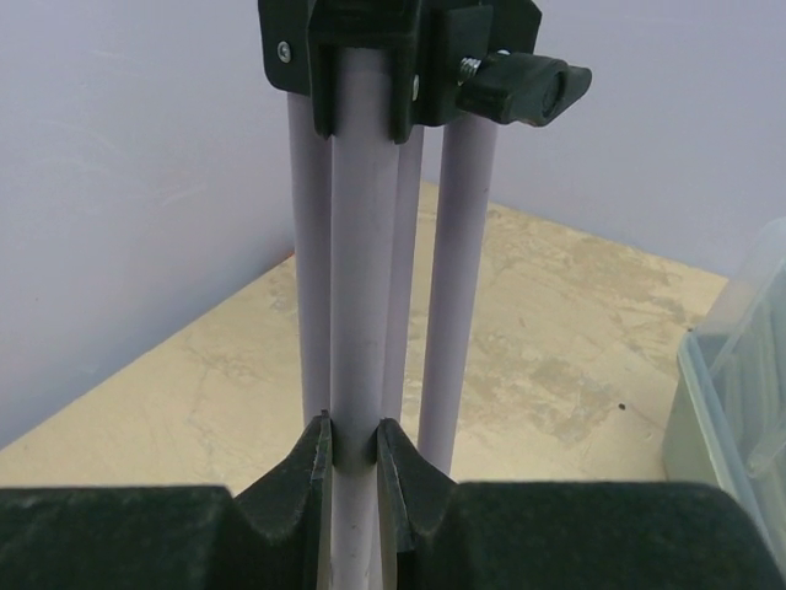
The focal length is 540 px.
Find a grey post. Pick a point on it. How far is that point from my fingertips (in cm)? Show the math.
Where the fingertips would meet: at (354, 433), depth ~ 14.6 cm
Grey post: at (470, 134), depth ~ 12.2 cm
Ahead = object depth - fingertip depth = 12.2 - 14.6 = -2.4 cm
Right of the fingertips ~ 2.7 cm
Down from the fingertips ~ -7.4 cm
Distance = sqrt(ahead**2 + right**2 + down**2) = sqrt((-2.4)**2 + 2.7**2 + (-7.4)**2) = 8.2 cm
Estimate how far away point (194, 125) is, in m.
0.528
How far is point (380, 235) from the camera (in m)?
0.111
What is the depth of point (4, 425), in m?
0.492
